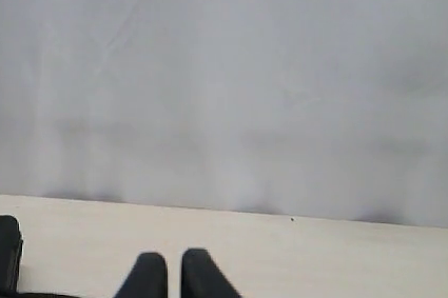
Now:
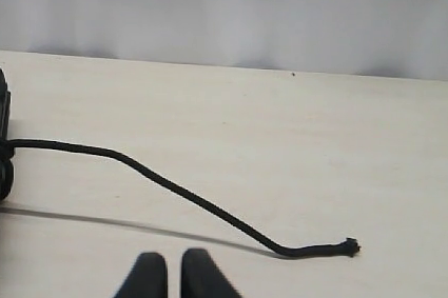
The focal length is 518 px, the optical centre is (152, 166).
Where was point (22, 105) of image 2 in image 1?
[32, 251]
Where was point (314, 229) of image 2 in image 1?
out of view
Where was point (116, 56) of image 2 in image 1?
[123, 200]
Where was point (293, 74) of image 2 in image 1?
[292, 219]
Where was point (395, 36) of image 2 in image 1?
[387, 186]
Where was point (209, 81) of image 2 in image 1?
[212, 226]
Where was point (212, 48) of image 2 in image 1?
[214, 195]
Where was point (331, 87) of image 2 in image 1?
[330, 233]
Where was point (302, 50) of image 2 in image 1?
[299, 197]
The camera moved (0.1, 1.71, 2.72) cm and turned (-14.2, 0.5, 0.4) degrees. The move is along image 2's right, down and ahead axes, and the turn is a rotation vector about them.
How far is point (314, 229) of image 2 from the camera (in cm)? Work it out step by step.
Same point in image 1: out of view, so can't triangulate
Estimated depth ≈ 42.9 cm
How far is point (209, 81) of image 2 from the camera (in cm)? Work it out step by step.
Same point in image 1: (212, 226)
Lens distortion: small
Without the rotation = (212, 226) rotated by (14.2, -0.5, -0.4) degrees = (207, 97)
Shift in y = 97 - 81 = 16 px
Pixels from centre = 97 - 166 = -69 px
Depth = (focal length * move down - pixels from centre * move ahead) / shift = (518 * 1.71 - (-69) * 2.72) / 16 = (885.78 - (-187.68)) / 16 = 1073.46 / 16 = 67.1 cm
